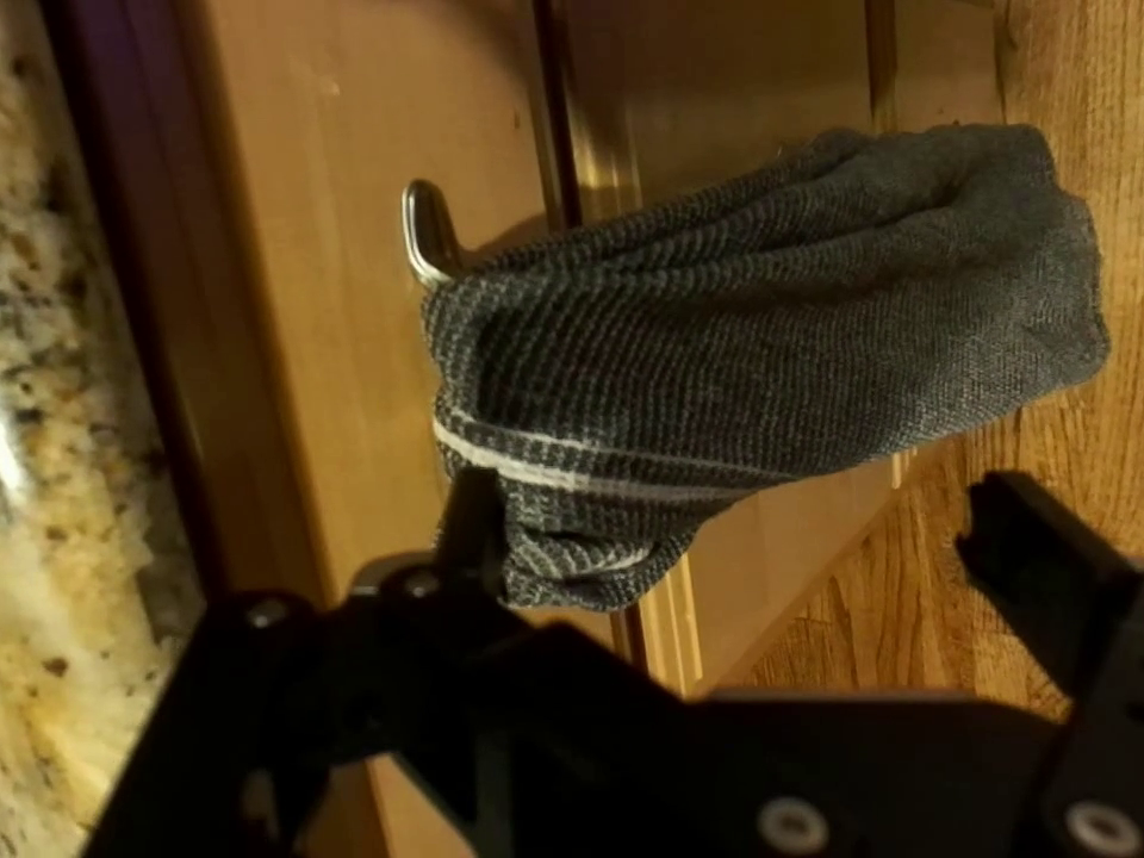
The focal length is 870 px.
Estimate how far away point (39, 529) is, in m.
0.14
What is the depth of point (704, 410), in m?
0.25
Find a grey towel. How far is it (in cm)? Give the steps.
Pixel: (744, 337)
Edge pixels: (698, 193), (830, 472)
Size in the image = √((830 - 698)² + (472 - 193)²) = 309 px
Physical size ≈ 10.2 cm
Distance = focal length · physical size / size in the image = 870 · 10.2 / 309 = 28.7 cm
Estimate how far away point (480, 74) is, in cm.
24.6
